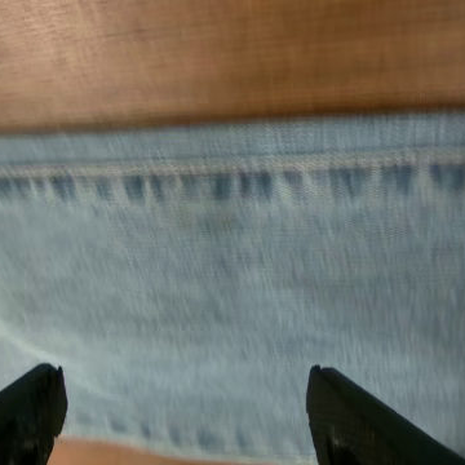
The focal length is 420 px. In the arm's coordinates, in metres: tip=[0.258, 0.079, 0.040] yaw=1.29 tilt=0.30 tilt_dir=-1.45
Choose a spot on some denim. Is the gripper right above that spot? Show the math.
Denim: pixel (182, 260)
Where the gripper would land: (229, 258)
Offset right in the picture ≈ -0.015 m
Offset up in the picture ≈ -0.004 m
Picture right, in the arm's axes = (cos(yaw), sin(yaw)) = (cos(1.29), sin(1.29)) = (0.277, 0.961)
Picture up, in the arm's axes = (-sin(yaw), cos(yaw)) = (-0.961, 0.277)
Move = offset right × picture right + offset up × picture up = -0.015 × (0.277, 0.961) + (-0.004) × (-0.961, 0.277) = (0.000, -0.016) m
Goal = tip + move = (0.258, 0.079) + (0.000, -0.016) = (0.258, 0.063) m
Distance to move = √(0.000² + (-0.016)²) = 0.016 m
Lined up (within 0.02 m)? 0.016 < 0.02, so yes
